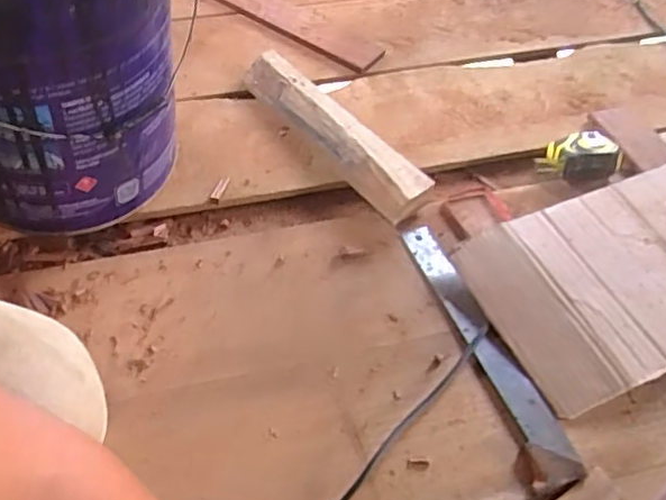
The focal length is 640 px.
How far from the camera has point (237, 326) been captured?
693mm

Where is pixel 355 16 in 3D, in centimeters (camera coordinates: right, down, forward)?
(3.5, -37.9, 102.4)

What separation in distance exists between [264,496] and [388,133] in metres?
0.490

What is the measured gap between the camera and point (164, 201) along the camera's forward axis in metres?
0.763

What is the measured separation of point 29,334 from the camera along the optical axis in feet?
1.124

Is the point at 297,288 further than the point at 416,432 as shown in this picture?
Yes

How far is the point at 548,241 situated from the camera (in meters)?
0.771

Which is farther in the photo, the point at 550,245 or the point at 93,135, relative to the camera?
the point at 550,245

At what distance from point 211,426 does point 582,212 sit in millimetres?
496

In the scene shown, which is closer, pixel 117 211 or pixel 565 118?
pixel 117 211

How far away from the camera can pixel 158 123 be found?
67.7 cm

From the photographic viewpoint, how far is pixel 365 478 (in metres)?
0.625

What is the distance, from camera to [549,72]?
3.270 ft

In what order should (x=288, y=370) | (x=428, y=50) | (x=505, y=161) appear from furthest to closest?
(x=428, y=50) > (x=505, y=161) > (x=288, y=370)

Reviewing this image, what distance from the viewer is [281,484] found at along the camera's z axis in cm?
60.9

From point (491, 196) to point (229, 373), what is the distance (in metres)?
0.404

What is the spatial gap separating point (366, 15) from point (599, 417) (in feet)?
2.205

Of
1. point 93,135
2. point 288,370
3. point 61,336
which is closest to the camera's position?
point 61,336

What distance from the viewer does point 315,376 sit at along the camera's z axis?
670mm

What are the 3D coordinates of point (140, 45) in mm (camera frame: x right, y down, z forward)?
(-182, -194, 577)

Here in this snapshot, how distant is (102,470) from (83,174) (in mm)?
423

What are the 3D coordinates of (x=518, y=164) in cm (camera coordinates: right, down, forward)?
(24.1, -11.6, 88.5)

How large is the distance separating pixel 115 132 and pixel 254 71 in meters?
0.317
